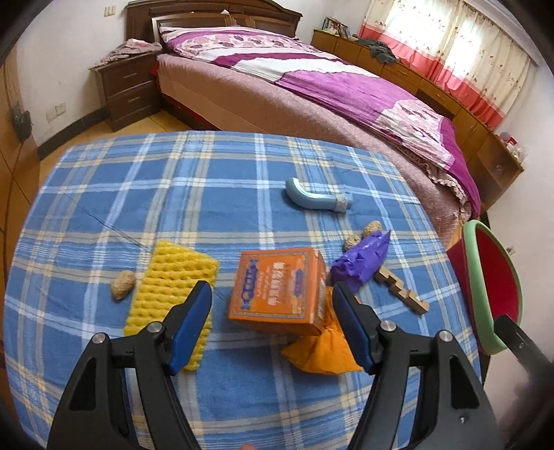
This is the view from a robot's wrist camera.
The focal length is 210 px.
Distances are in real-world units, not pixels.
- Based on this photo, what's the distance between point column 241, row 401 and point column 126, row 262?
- 13.8 cm
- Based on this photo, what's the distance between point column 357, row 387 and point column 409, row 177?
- 61.4 cm
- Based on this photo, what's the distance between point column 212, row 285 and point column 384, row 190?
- 25.8 cm
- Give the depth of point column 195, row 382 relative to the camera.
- 10.9 cm
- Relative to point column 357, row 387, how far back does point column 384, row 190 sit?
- 15.0 cm
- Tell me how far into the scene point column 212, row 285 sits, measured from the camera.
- 15.2 cm
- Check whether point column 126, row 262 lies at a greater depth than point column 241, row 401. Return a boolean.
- True
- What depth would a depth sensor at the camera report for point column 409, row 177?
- 54.4 cm
